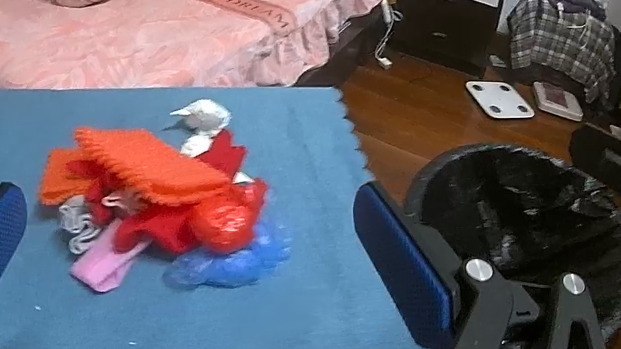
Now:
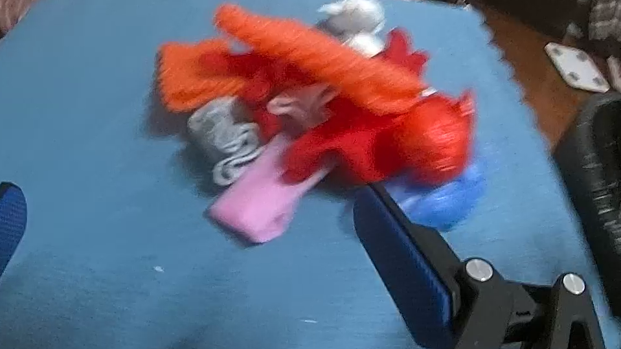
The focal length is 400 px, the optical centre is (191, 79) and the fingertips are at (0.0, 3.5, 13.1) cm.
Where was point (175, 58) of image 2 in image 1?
[55, 163]
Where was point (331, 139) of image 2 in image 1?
[144, 223]
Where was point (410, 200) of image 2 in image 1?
[205, 264]
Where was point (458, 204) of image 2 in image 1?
[253, 265]
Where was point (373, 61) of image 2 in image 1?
[191, 162]
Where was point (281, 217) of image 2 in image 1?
[114, 275]
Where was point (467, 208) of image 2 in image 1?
[265, 268]
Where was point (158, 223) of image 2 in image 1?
[39, 279]
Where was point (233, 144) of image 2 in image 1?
[76, 228]
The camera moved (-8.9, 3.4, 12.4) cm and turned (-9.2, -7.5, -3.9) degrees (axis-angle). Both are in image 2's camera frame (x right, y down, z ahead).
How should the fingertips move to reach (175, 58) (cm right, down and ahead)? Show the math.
In image 1: (55, 163)
Lens distortion: too large to triangulate
Estimated depth ≈ 35.7 cm
Right of the camera = (x − centre x) × depth / focal length = (175 − 191) × 35.7 / 400 = -1.4 cm
Down from the camera = (y − centre y) × depth / focal length = (58 − 79) × 35.7 / 400 = -1.9 cm
From the fingertips = (right, down, depth) − fingertips = (-1.4, -1.9, 35.7) − (0.0, 3.5, 13.1) = (-1.4, -5.4, 22.6) cm
Is that point where the fingertips would close? no
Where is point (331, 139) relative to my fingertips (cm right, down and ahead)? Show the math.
In image 1: (144, 223)
Lens distortion: too large to triangulate
Estimated depth ≈ 23.1 cm
Right of the camera ≈ 8.5 cm
Down from the camera ≈ 3.7 cm
From the fingertips = (right, down, depth) − fingertips = (8.5, 3.7, 23.1) − (0.0, 3.5, 13.1) = (8.5, 0.2, 10.0) cm
Is that point where the fingertips would close? no
